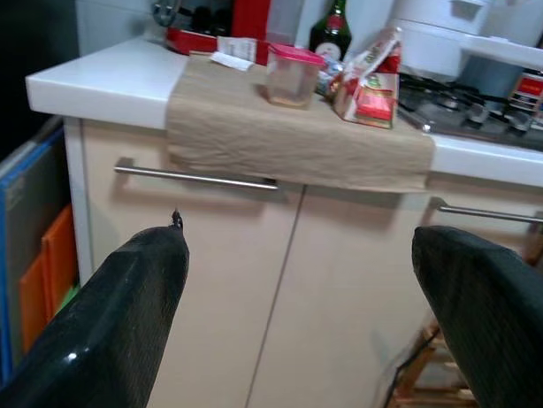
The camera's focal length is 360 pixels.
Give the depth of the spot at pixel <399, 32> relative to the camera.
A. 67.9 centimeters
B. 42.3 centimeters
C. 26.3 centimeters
B. 42.3 centimeters
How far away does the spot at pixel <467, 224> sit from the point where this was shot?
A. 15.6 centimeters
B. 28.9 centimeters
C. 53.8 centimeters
C. 53.8 centimeters
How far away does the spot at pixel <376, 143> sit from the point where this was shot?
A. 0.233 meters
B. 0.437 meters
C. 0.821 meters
B. 0.437 meters
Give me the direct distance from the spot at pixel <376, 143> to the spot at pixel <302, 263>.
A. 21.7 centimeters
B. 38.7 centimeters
A. 21.7 centimeters
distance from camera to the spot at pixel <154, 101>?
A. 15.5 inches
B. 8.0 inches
A. 15.5 inches
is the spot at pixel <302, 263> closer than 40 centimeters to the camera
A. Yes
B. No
B. No
